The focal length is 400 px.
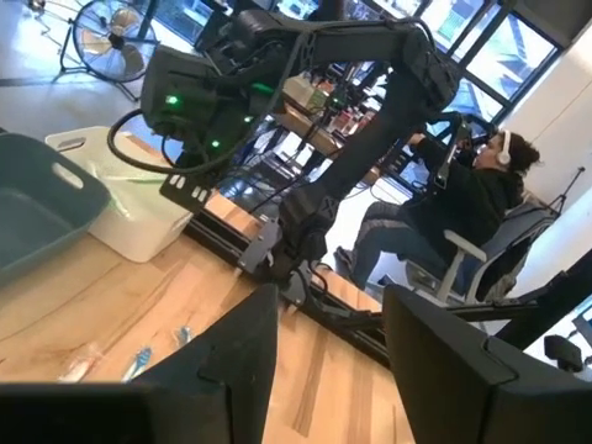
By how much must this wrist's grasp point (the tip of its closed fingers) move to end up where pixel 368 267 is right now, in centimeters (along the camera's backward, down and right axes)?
(-217.4, 23.8, 40.3)

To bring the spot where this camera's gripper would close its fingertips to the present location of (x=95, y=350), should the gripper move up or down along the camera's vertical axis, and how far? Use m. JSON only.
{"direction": "down", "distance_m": 0.113}

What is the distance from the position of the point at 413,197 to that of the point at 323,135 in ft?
2.02

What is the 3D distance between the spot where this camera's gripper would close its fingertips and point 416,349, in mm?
31

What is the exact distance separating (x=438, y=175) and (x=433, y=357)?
204.1 centimetres

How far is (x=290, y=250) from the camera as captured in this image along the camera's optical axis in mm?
636

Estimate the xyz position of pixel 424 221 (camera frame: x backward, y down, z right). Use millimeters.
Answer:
(-2048, -3, 665)

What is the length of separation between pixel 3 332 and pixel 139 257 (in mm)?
187

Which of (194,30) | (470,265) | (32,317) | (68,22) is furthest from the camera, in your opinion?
(194,30)

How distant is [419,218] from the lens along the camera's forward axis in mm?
2062

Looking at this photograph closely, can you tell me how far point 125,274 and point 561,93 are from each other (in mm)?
4307

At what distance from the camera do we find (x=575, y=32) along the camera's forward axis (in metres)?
3.59

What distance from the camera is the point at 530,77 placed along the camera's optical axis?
3.75 metres

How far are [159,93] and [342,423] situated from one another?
0.45 meters

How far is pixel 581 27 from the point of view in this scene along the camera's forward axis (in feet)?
11.70

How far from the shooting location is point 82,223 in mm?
504

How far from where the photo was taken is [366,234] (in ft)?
7.37

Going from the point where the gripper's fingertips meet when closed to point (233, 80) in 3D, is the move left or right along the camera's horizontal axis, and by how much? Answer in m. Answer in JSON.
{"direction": "left", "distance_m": 0.074}

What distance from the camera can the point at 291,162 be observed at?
3.07 m

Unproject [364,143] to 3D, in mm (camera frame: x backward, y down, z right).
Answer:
(-575, -113, 99)

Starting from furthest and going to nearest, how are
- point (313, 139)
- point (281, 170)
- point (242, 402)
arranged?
1. point (281, 170)
2. point (313, 139)
3. point (242, 402)

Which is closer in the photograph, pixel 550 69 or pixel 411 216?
pixel 411 216

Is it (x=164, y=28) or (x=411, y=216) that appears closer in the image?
(x=411, y=216)

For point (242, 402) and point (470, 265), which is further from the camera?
point (470, 265)

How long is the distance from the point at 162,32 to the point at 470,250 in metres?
3.23

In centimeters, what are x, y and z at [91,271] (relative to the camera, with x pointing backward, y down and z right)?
(-48.9, 6.1, -24.9)

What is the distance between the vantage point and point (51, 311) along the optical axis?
1.372 feet
